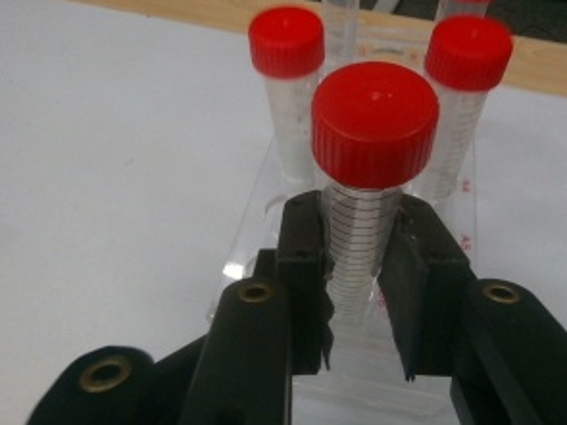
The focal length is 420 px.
Input: Which one is closer to the lens, point (x=131, y=22) or point (x=391, y=129), in this image?
(A) point (x=391, y=129) (B) point (x=131, y=22)
Output: (A) point (x=391, y=129)
Input: distance camera point (x=304, y=264)
A rough figure will do.
Output: 3 inches
Input: Camera distance of point (x=225, y=74)?
(A) 25 inches (B) 12 inches (C) 6 inches (D) 51 inches
Output: (B) 12 inches
Input: depth of point (x=396, y=277)
(A) 3 inches (B) 6 inches (C) 2 inches
Output: (A) 3 inches
Input: Which is nearer to us in this shot, point (x=123, y=375) or point (x=49, y=252)?
(A) point (x=123, y=375) (B) point (x=49, y=252)
Output: (A) point (x=123, y=375)
Input: Report the point-to-point distance between point (x=396, y=277) and point (x=304, y=264). A rough figure will do.
Output: 1 inch
